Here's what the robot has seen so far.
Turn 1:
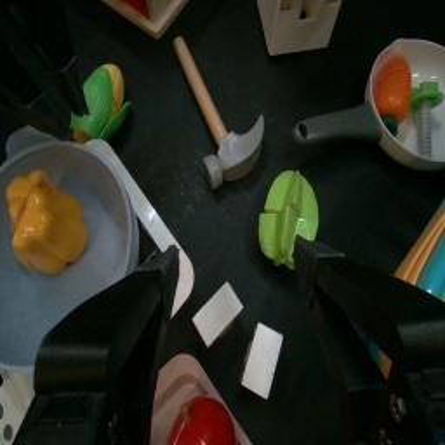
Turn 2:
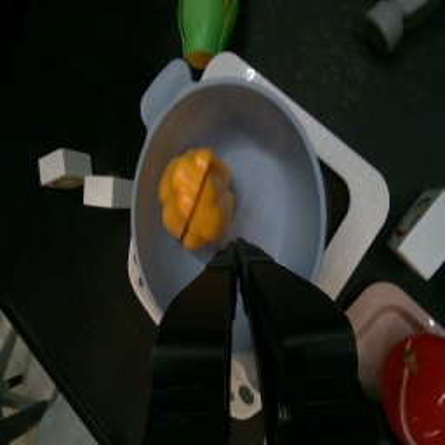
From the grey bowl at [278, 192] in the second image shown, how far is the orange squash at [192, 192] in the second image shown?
The orange squash at [192, 192] in the second image shown lies at a distance from the grey bowl at [278, 192] in the second image shown of about 66 mm.
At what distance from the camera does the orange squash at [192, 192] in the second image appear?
Looking through the camera, the orange squash at [192, 192] in the second image is about 151 mm away.
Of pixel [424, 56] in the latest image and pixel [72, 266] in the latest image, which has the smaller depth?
Between pixel [424, 56] in the latest image and pixel [72, 266] in the latest image, the one more in the foreground is pixel [424, 56] in the latest image.
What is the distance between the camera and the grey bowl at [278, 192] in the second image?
From the lens, the grey bowl at [278, 192] in the second image is about 186 mm away.
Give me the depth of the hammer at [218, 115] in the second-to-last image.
The camera sees the hammer at [218, 115] in the second-to-last image at a depth of 291 mm.
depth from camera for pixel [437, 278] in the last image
Looking through the camera, pixel [437, 278] in the last image is about 187 mm away.
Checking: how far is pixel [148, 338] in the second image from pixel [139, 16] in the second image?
The estimated distance from pixel [139, 16] in the second image to pixel [148, 338] in the second image is 249 mm.
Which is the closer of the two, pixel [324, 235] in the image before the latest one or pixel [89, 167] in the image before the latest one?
Measured from the camera, the closer of pixel [324, 235] in the image before the latest one and pixel [89, 167] in the image before the latest one is pixel [89, 167] in the image before the latest one.
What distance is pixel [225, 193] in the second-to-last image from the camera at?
The distance between the lens and pixel [225, 193] in the second-to-last image is 283 mm.
